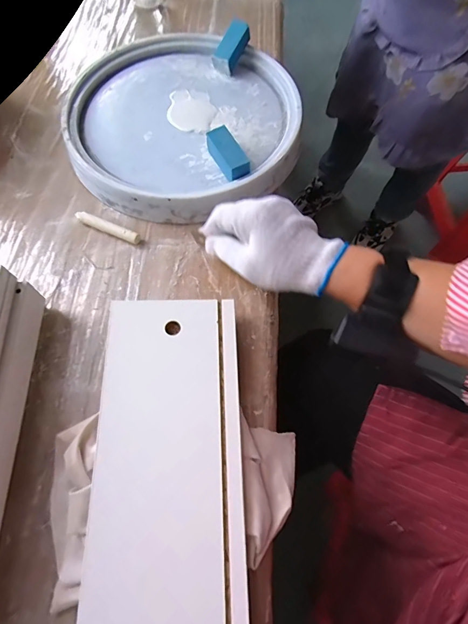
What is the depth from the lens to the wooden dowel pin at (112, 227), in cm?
40.3
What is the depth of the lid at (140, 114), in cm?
45.1
